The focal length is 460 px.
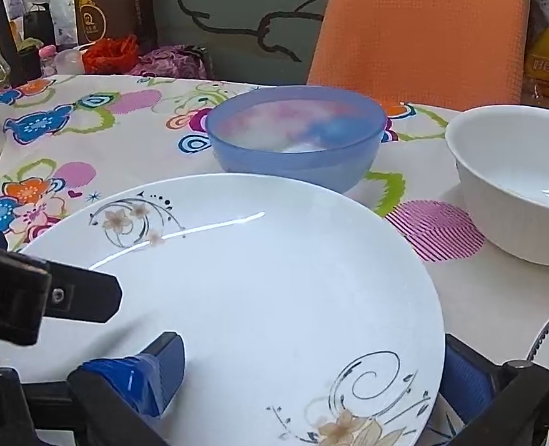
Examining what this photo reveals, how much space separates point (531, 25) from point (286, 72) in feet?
2.594

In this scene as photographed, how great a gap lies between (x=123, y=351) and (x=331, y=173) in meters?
0.127

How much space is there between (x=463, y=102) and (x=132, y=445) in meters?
0.734

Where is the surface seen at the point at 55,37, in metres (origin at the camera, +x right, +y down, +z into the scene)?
(-0.981, -0.813, 1.784)

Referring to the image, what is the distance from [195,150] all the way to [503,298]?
0.222m

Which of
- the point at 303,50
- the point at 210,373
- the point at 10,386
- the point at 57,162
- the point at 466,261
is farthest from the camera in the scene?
the point at 303,50

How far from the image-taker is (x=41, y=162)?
329 millimetres

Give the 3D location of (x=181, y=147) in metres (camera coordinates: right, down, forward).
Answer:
(-0.066, -0.053, 0.324)

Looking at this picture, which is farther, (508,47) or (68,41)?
(68,41)

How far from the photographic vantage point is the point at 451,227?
23.0 cm

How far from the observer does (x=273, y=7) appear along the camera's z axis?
1.346m

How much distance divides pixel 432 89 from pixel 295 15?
77.6 cm

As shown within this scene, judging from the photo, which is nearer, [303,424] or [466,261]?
[303,424]

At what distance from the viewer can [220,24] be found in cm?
145.9

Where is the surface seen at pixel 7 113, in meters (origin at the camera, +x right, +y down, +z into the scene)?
(-0.291, -0.117, 0.438)

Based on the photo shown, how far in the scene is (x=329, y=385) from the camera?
15.3cm

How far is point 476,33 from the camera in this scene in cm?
63.8

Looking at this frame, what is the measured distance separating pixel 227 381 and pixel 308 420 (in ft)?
0.111

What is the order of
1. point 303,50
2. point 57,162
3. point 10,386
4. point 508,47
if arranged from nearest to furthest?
point 10,386 → point 57,162 → point 508,47 → point 303,50

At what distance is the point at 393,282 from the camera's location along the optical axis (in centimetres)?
15.6

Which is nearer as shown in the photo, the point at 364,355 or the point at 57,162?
the point at 364,355

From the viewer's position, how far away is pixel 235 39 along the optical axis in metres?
1.468

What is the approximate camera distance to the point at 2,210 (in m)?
0.275
